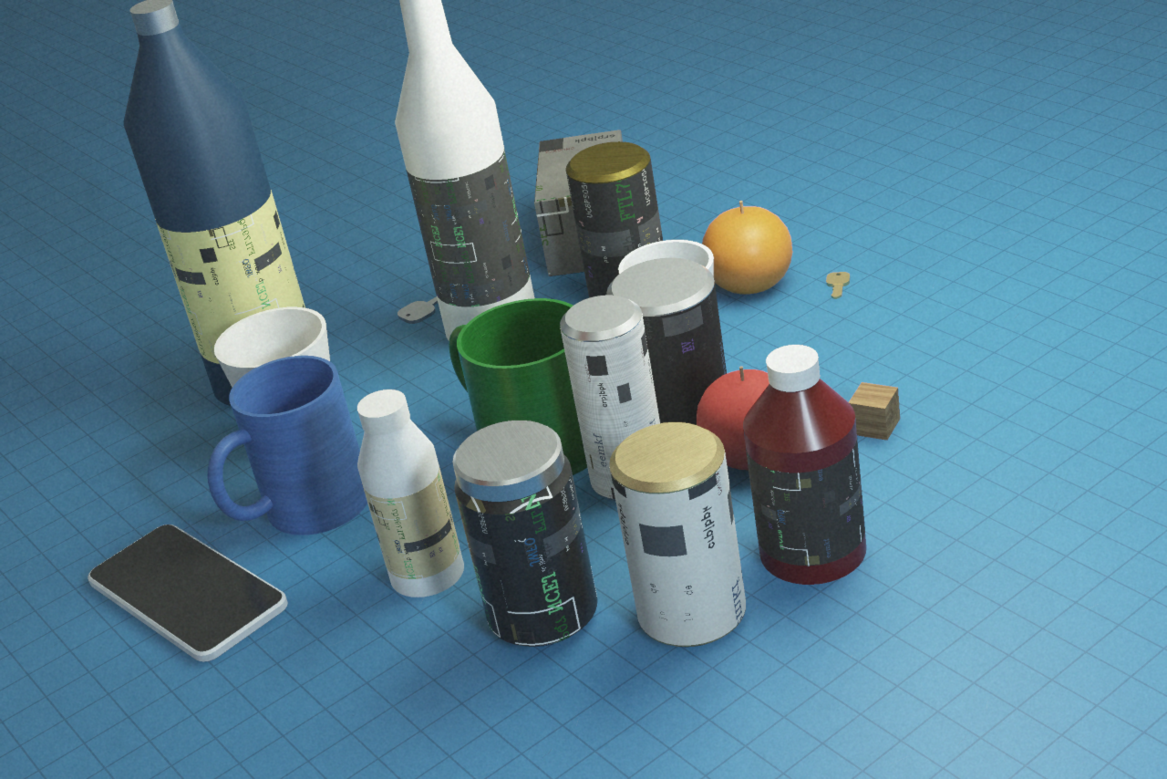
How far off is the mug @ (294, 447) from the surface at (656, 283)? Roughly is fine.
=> 11in
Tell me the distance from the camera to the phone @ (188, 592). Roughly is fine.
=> 43in
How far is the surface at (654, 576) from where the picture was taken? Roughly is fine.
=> 38in
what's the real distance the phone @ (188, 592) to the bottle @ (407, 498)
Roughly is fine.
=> 7in
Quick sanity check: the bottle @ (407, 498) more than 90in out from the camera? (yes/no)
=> no
